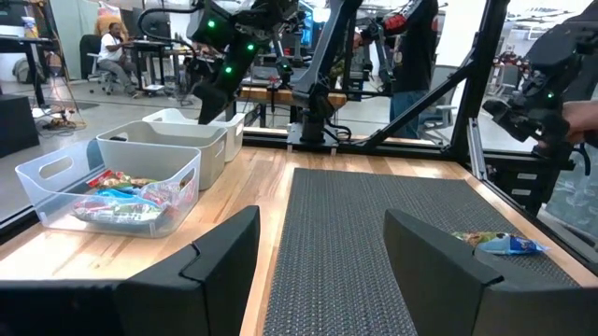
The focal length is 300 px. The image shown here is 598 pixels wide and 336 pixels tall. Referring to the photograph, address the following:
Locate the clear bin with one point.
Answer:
[122, 190]

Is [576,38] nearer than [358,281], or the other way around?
[358,281]

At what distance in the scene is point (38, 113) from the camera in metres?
3.234

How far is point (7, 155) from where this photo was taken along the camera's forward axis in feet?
8.283

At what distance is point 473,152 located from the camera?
2.290 feet

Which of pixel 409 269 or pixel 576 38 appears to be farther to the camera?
pixel 576 38

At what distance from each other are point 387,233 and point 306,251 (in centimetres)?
30.3

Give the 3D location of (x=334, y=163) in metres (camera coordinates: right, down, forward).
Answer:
(0.075, -0.016, 0.699)

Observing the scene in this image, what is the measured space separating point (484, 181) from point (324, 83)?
1.364 feet

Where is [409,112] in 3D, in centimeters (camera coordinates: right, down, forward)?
(26.6, -14.3, 74.2)

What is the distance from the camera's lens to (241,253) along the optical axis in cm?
8.2

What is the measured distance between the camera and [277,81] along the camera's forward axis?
6.042ft

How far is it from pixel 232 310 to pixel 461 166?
76.5 centimetres

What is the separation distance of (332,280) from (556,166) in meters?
0.768

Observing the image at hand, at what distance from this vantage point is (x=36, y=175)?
393 millimetres

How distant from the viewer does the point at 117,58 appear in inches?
166.50

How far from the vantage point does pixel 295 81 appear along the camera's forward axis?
742mm

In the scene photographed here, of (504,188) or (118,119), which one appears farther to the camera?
(118,119)
